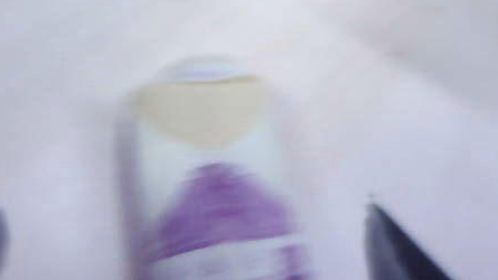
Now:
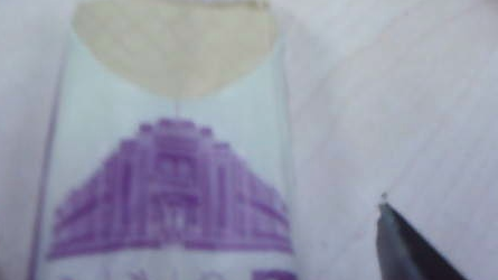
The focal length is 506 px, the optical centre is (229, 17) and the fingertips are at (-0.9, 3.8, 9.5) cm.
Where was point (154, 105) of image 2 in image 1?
[199, 153]
